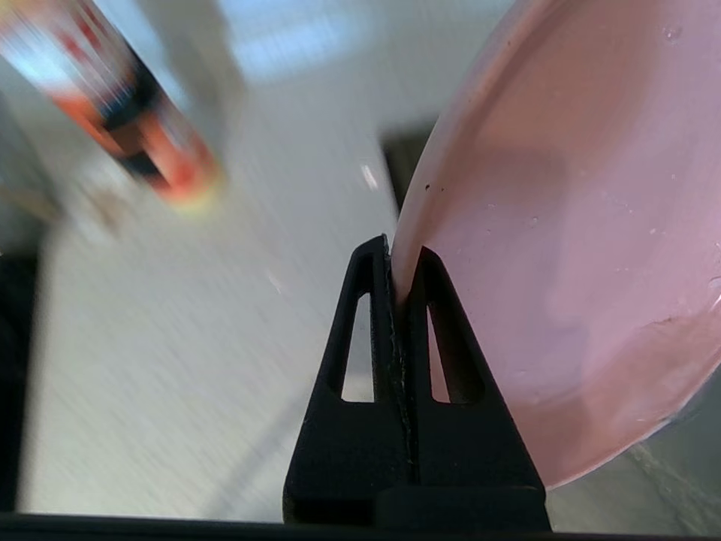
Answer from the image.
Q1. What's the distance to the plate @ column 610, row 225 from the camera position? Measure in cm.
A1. 18.4 cm.

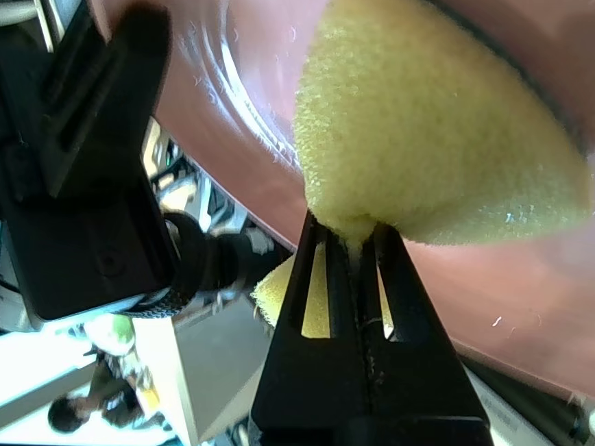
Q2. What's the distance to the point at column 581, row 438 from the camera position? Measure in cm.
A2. 48.3 cm.

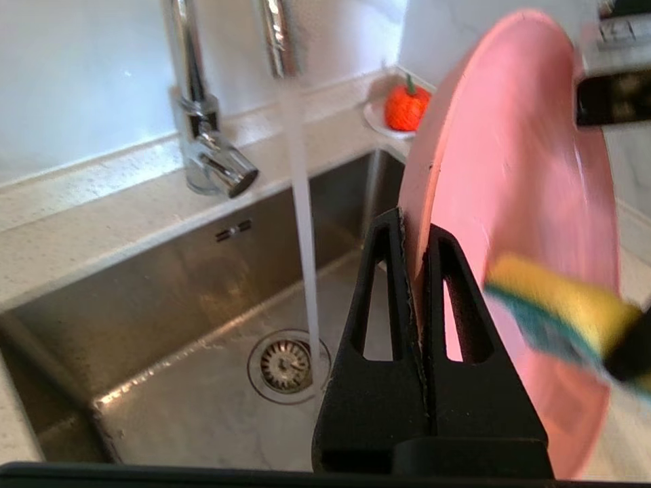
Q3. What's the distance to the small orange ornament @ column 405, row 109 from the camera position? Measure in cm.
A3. 64.9 cm.

